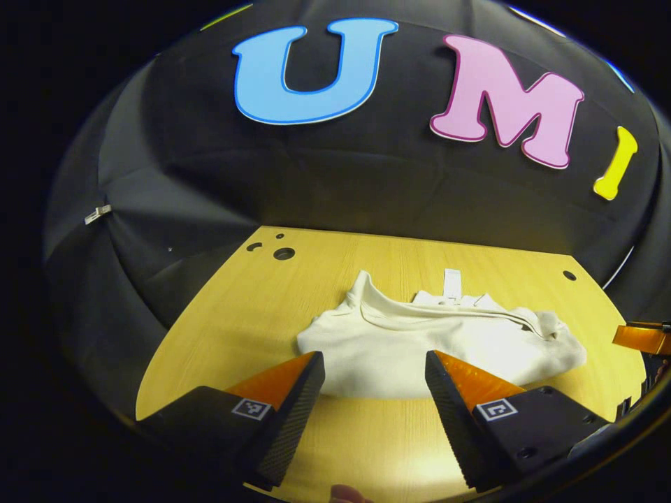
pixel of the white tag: [451, 283]
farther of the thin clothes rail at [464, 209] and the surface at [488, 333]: no thin clothes rail visible
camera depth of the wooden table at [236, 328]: 36 cm
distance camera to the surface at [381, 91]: 31 cm
